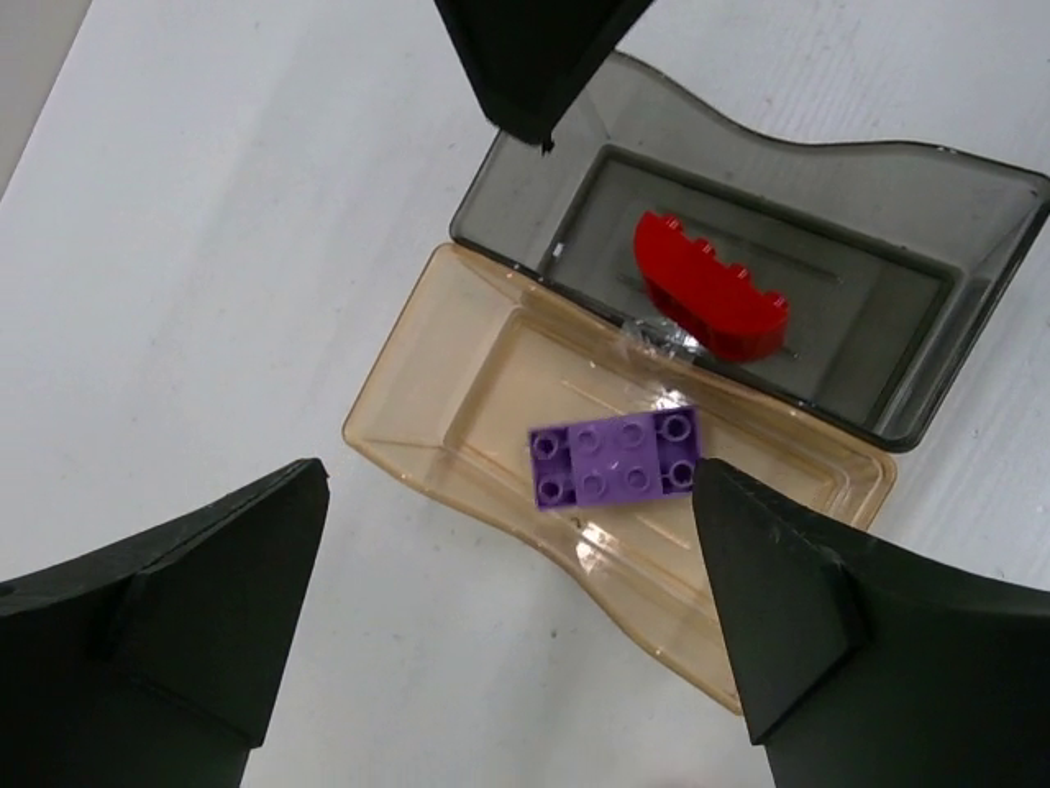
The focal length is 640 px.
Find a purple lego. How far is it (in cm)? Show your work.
Location: (616, 460)
Edge pixels: (532, 472), (699, 448)
Apparent size = √((699 - 532)² + (472 - 448)²) = 169 px
Actual size ≈ 6.2 cm
Distance from the camera = focal length × actual size / apparent size = 640 × 6.2 / 169 = 23.5 cm
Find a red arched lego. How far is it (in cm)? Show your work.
Location: (709, 293)
Edge pixels: (633, 242), (780, 349)
Apparent size = √((780 - 633)² + (349 - 242)²) = 182 px
Actual size ≈ 6.5 cm
Distance from the camera = focal length × actual size / apparent size = 640 × 6.5 / 182 = 22.9 cm
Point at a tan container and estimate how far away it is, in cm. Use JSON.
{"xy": [443, 411], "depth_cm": 27.9}
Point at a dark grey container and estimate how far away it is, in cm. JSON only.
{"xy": [968, 312], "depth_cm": 16.9}
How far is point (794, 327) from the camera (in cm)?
23.6
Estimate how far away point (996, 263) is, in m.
0.16
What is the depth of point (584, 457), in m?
0.24
